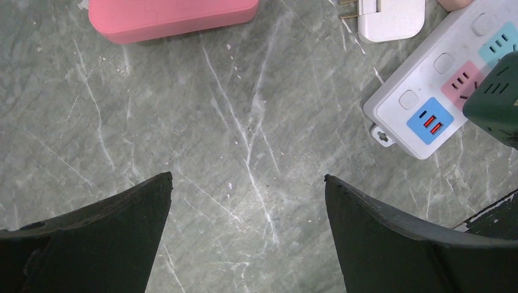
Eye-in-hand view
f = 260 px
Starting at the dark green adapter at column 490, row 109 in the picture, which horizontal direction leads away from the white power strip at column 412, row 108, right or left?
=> right
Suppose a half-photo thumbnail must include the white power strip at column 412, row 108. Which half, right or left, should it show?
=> right
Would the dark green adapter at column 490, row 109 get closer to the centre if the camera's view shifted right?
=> yes
